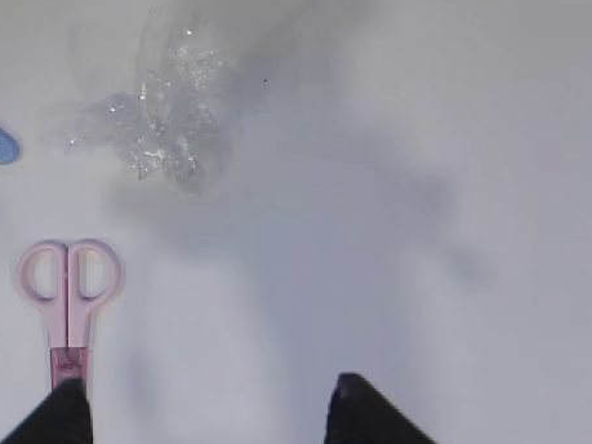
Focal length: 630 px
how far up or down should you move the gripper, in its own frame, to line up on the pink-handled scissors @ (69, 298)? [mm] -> 80mm down.
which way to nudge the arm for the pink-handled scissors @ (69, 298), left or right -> Left.
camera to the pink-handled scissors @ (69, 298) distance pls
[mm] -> 326mm.
